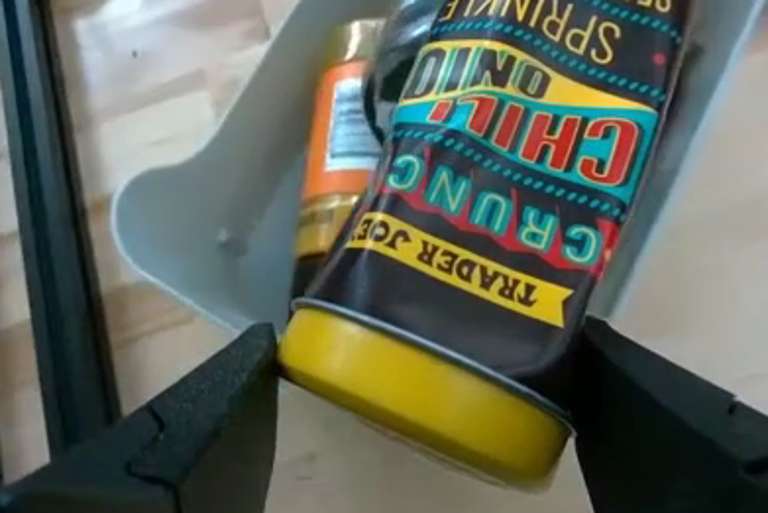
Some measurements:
- open gripper how much for the yellow lid seen at (415,392)? Roughly is fine. Use a full sentence.
- The physical width of the yellow lid seen at (415,392) comes out to 12 millimetres.
- So how far away from us is the yellow lid seen at (415,392) in this picture? Roughly is fine. Use a full sentence.
- The image puts the yellow lid seen at (415,392) at a depth of 89 millimetres.
- Measure the yellow lid seen at (415,392) for me, longest side. Roughly is fine. Use a full sentence.
- The longest visible dimension of the yellow lid seen at (415,392) is 44 millimetres.
